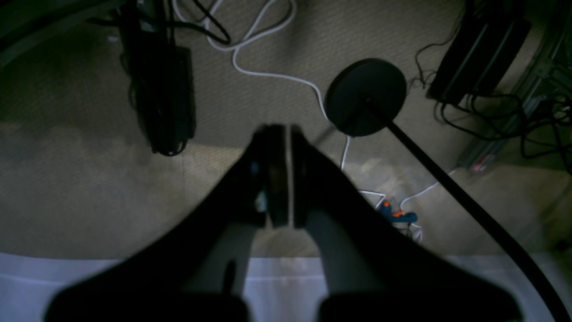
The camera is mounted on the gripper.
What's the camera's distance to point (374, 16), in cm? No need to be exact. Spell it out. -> fifty-two centimetres
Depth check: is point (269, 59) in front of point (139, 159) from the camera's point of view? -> yes
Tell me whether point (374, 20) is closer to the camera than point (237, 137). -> yes
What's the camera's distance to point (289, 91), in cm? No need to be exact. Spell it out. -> fifty-nine centimetres
